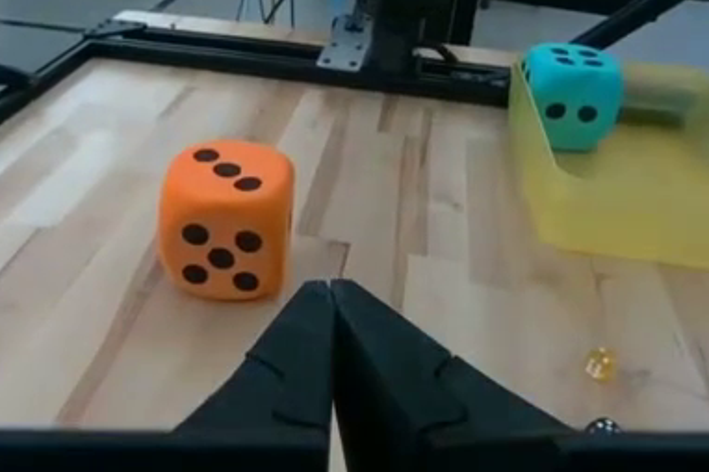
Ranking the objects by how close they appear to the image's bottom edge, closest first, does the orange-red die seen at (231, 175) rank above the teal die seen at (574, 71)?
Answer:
Yes.
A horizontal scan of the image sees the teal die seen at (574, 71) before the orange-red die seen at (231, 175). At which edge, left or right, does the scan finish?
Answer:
Left.
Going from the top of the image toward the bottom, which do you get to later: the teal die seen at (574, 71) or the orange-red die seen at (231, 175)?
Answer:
The orange-red die.
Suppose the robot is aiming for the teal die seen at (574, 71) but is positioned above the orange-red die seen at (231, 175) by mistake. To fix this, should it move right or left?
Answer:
Right.
